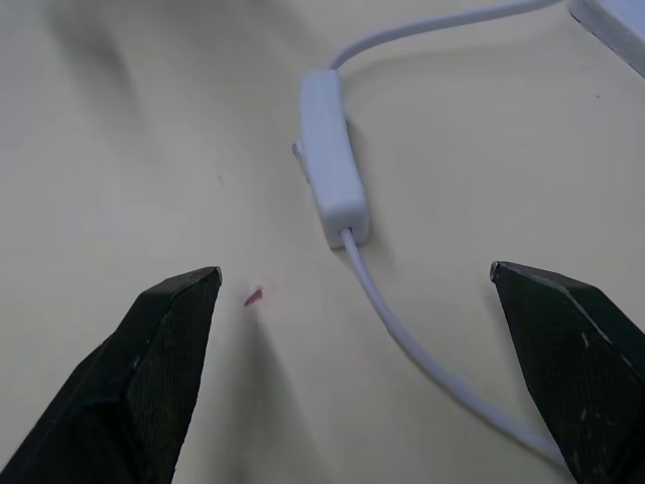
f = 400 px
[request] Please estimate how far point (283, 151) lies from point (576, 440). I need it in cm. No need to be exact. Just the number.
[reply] 12
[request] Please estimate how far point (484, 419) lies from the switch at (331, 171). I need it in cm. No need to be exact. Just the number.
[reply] 8
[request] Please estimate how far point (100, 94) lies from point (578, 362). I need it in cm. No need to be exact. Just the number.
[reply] 19
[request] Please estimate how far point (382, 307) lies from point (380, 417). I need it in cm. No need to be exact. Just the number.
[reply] 3
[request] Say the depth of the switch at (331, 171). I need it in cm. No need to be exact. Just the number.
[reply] 12
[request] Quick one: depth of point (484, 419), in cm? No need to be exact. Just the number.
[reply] 10
